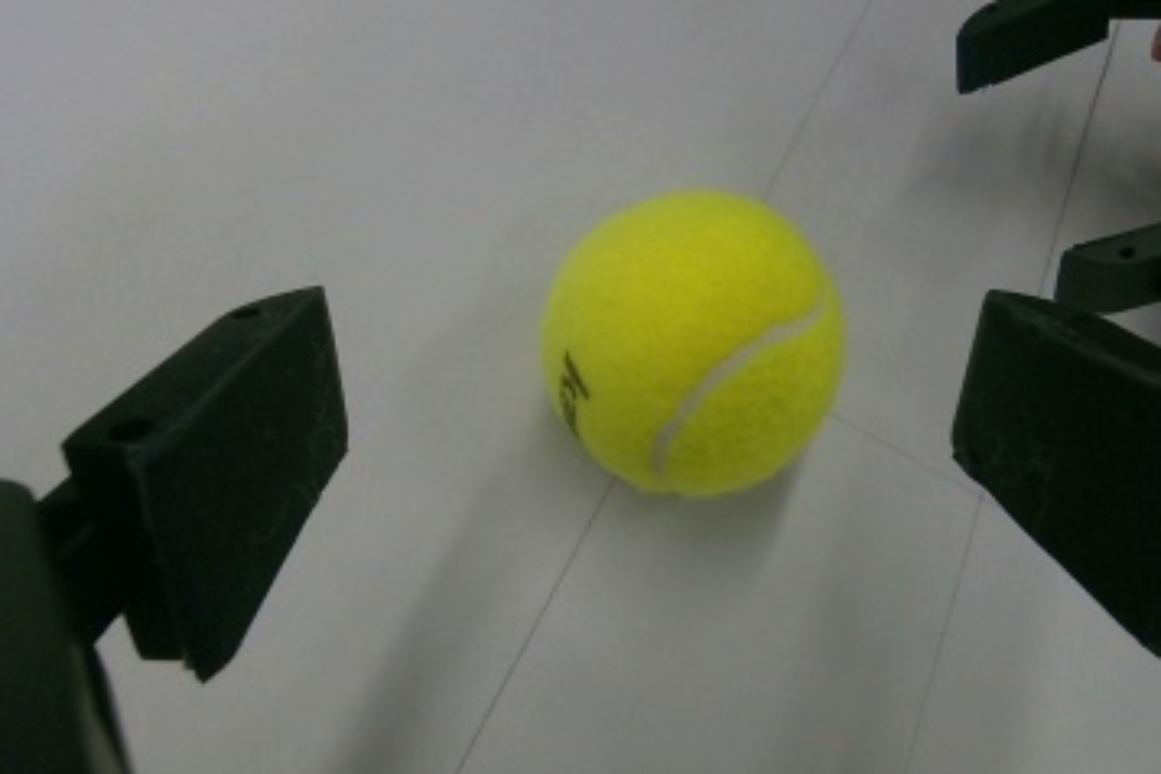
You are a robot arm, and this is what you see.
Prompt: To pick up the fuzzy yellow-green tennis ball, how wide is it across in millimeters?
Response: 60mm.

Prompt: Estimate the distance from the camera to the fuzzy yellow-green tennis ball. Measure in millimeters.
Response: 128mm.

